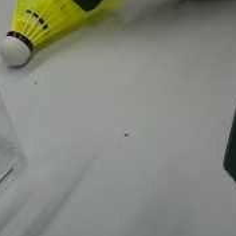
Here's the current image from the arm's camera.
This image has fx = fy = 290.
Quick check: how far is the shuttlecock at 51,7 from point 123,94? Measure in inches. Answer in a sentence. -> A straight line from the shuttlecock at 51,7 to point 123,94 would be 4.4 inches long.
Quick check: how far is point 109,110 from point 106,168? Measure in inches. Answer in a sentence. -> A straight line from point 109,110 to point 106,168 would be 2.0 inches long.
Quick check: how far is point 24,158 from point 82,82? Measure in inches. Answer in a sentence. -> A straight line from point 24,158 to point 82,82 would be 3.4 inches long.
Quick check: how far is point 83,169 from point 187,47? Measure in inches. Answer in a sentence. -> A straight line from point 83,169 to point 187,47 would be 6.2 inches long.
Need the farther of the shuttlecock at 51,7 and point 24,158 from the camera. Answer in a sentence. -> From the camera's viewpoint, the farther of the shuttlecock at 51,7 and point 24,158 is the shuttlecock at 51,7.
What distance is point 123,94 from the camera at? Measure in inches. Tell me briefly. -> The z-distance from the camera to point 123,94 is 9.1 inches.
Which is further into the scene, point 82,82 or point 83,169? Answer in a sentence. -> Between point 82,82 and point 83,169, the greater distance from the camera belongs to point 82,82.
